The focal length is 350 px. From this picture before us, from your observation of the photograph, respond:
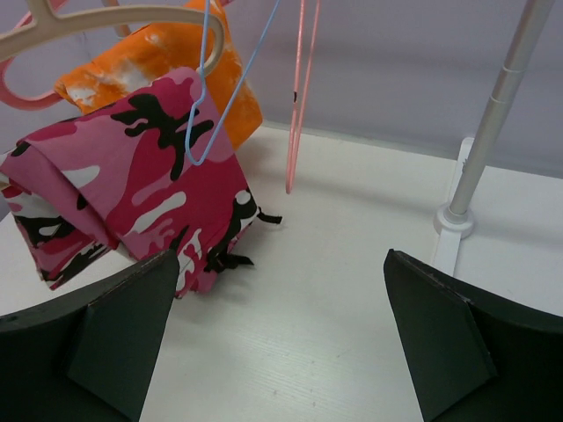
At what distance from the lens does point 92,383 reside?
85 millimetres

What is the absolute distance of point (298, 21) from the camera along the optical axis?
58.0cm

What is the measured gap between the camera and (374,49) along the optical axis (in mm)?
573

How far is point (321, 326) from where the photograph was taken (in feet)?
1.636

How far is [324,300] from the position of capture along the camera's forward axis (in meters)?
0.521

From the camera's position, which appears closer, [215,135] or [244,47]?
[215,135]

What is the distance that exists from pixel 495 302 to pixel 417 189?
56.9 cm

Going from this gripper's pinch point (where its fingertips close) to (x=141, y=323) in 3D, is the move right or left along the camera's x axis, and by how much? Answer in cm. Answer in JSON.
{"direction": "left", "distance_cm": 4.5}

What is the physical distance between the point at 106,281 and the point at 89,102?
1.304 feet

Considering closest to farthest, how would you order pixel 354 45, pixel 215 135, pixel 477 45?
pixel 215 135, pixel 477 45, pixel 354 45

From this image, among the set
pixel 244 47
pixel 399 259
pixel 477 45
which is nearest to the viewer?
pixel 399 259

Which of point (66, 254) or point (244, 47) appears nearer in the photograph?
point (66, 254)

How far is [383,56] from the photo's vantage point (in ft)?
1.891

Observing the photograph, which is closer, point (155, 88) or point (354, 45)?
point (155, 88)

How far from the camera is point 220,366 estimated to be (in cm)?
48.4

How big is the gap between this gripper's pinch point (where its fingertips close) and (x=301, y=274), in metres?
0.411

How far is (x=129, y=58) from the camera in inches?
17.57

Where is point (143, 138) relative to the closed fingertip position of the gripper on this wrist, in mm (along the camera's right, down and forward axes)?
(-145, -97, 223)

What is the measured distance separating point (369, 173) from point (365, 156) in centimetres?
4.6

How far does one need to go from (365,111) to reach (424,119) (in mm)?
110

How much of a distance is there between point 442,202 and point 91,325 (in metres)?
0.609

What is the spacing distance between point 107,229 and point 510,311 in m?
0.378

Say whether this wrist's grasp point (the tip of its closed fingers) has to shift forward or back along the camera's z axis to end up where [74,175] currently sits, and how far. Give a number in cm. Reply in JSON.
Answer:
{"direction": "forward", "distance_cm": 17.7}

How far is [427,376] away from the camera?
0.105 metres

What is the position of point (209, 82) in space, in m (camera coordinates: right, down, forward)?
(-0.105, -0.195, 0.527)

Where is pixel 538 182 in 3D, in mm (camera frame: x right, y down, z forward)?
(453, -47, 595)

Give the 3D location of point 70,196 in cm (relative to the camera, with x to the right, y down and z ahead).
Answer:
(-20.3, -1.3, 33.6)
